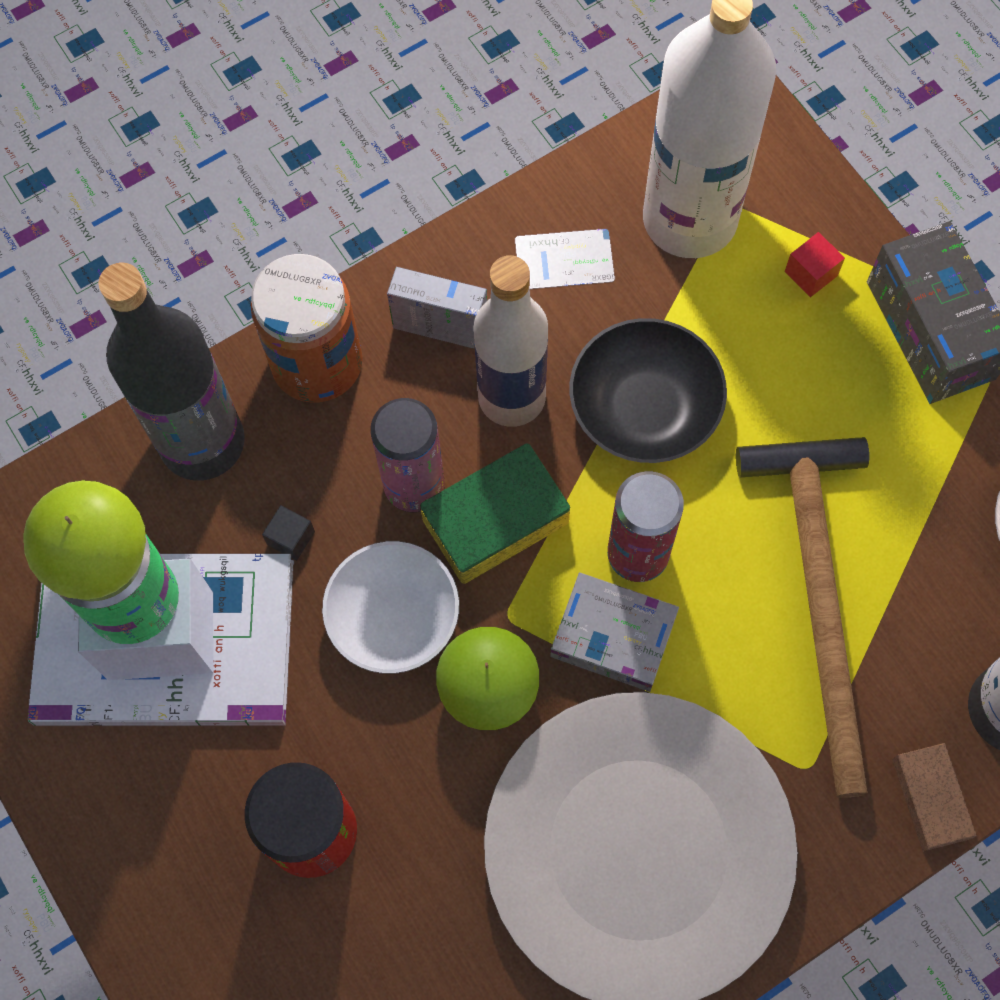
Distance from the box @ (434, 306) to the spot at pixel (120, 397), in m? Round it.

About 1.0 m.

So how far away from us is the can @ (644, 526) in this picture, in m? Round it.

About 1.2 m.

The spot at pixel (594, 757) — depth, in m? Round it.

About 1.3 m.

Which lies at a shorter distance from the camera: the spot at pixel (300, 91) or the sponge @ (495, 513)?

The sponge @ (495, 513).

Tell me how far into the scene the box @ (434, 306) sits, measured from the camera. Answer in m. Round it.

About 1.4 m.

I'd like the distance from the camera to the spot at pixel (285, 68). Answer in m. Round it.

About 2.5 m.

